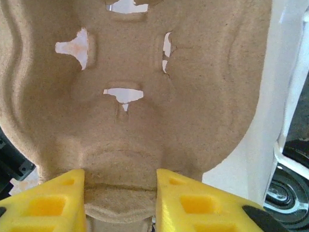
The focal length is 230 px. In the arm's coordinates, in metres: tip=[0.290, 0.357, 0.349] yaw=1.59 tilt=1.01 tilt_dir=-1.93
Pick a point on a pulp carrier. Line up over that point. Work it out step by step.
Pulp carrier: pixel (125, 71)
Spot straight below the gripper: (122, 180)
Offset right in the image ≈ -0.030 m
Offset up in the image ≈ 0.042 m
Image right, in the arm's axes = (cos(yaw), sin(yaw)) = (cos(1.59), sin(1.59)) = (-0.019, 1.000)
Image up, in the arm's axes = (-sin(yaw), cos(yaw)) = (-1.000, -0.019)
Move = offset right × image right + offset up × image up = -0.030 × (-0.019, 1.000) + 0.042 × (-1.000, -0.019) = (-0.041, -0.031) m
Target = tip + move = (0.290, 0.357) + (-0.041, -0.031) = (0.249, 0.326) m
Length of the move = √((-0.041)² + (-0.031)²) = 0.051 m
Already lined up (within 0.02 m)? 0.051 ≥ 0.02, so no
